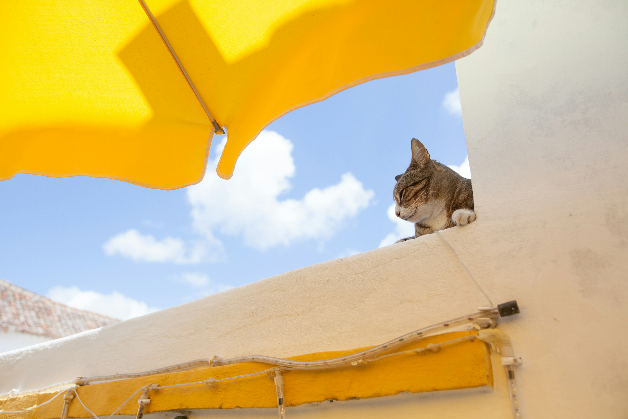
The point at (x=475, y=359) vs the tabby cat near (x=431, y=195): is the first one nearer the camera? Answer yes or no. yes
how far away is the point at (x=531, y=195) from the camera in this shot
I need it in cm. 64.4
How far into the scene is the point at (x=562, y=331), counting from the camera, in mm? 549
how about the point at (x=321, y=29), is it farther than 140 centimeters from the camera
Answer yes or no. no
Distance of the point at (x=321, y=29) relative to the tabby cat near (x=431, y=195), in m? 0.386
